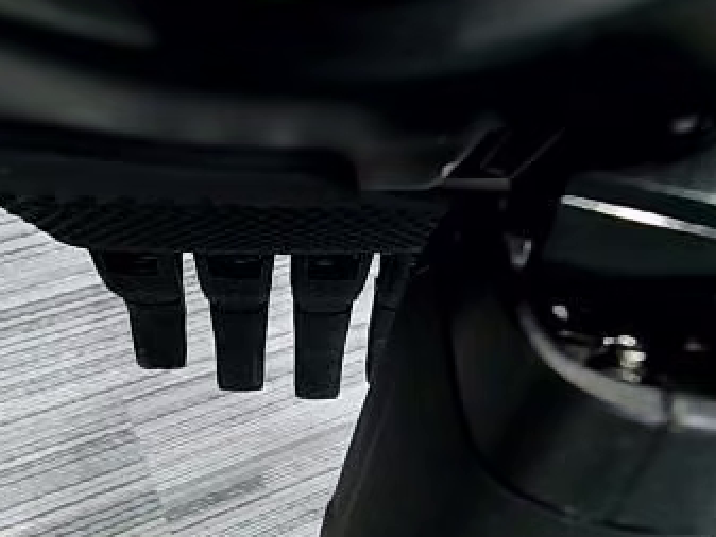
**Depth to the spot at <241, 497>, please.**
56.4 cm

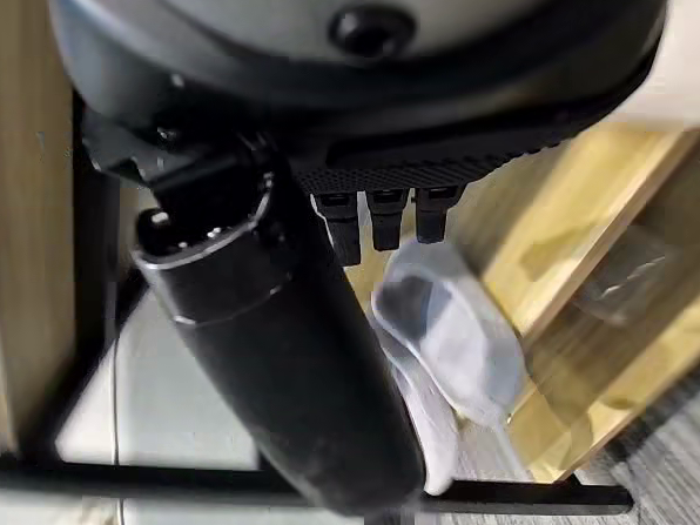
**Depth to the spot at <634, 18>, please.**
4.4 cm

